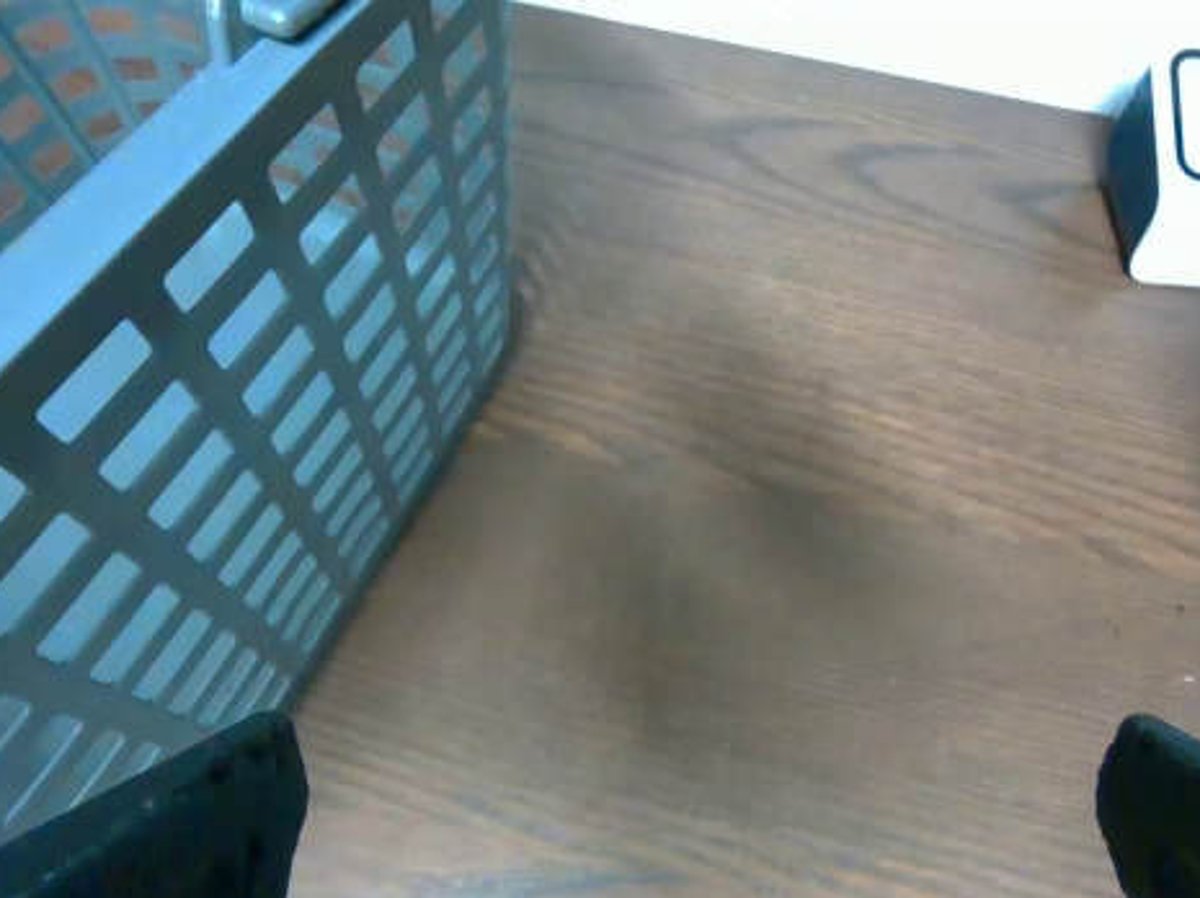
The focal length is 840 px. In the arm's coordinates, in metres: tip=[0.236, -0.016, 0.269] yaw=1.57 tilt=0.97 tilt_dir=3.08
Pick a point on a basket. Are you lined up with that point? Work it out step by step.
Basket: pixel (176, 411)
Where the gripper would land, going straight down: (628, 883)
Gap right in the picture ≈ -0.113 m
Gap up in the picture ≈ 0.088 m
Picture right, in the arm's axes = (cos(yaw), sin(yaw)) = (cos(1.57), sin(1.57)) = (0.001, 1.000)
Picture up, in the arm's axes = (-sin(yaw), cos(yaw)) = (-1.000, 0.001)
Move = gap right × picture right + gap up × picture up = -0.113 × (0.001, 1.000) + 0.088 × (-1.000, 0.001) = (-0.088, -0.113) m
Goal = tip + move = (0.236, -0.016) + (-0.088, -0.113) = (0.148, -0.129) m
Length of the move = √((-0.088)² + (-0.113)²) = 0.143 m
Lined up (within 0.02 m)? 0.143 ≥ 0.02, so no
